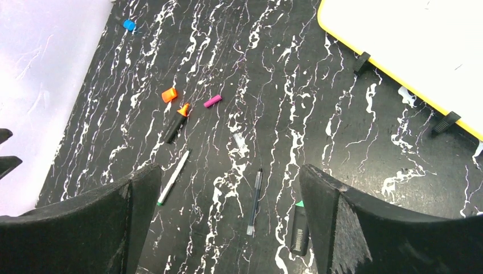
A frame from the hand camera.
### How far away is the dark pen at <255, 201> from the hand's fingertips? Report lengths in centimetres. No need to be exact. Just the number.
30

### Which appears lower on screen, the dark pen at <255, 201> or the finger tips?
the dark pen at <255, 201>

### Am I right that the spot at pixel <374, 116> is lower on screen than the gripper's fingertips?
no

